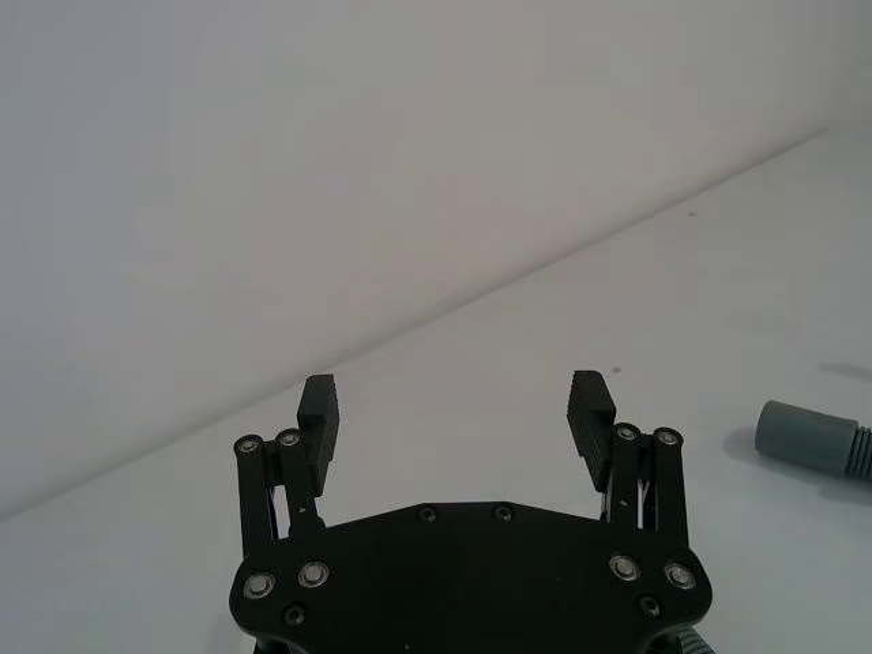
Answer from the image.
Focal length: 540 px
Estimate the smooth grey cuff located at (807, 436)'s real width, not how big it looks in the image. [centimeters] Roughly 2.5 cm
